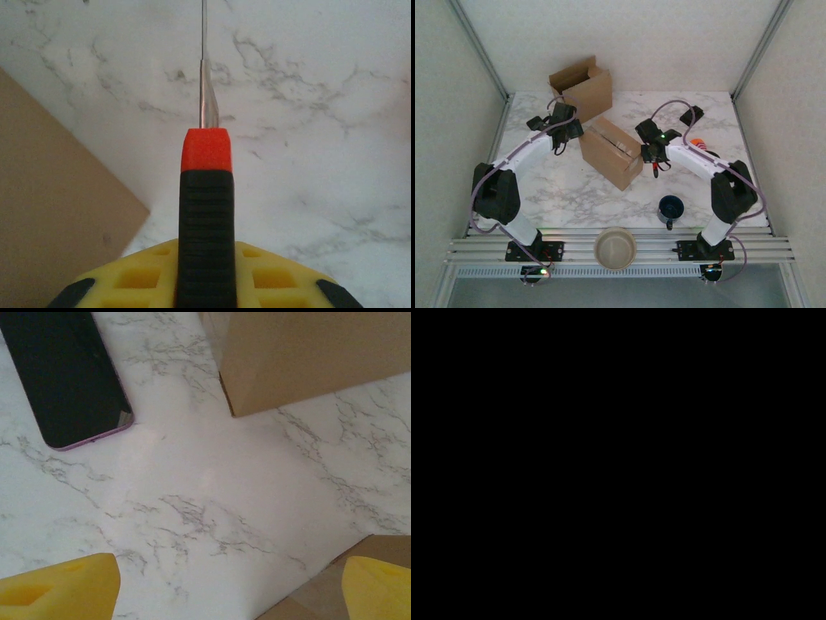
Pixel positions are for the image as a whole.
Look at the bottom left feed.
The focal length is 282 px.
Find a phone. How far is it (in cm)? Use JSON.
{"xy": [67, 377], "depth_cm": 22.5}
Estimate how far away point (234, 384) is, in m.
0.21
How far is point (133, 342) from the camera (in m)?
0.25
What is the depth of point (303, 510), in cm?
24.2
